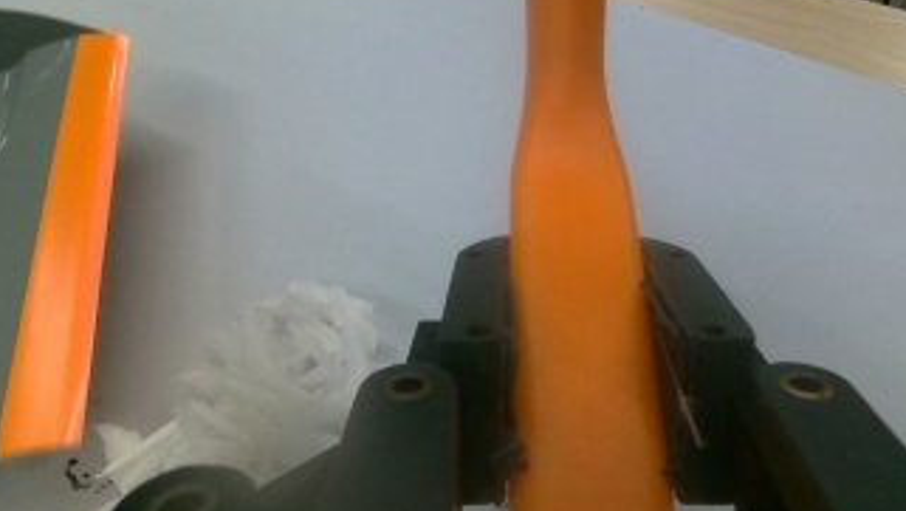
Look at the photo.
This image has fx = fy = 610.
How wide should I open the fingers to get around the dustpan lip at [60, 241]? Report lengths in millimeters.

Around 19 millimeters

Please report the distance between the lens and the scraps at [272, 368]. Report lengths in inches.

Around 7.7 inches

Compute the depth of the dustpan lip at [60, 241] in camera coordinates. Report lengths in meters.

Around 0.185 meters

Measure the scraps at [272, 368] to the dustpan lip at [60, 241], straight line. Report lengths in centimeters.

Around 7.4 centimeters

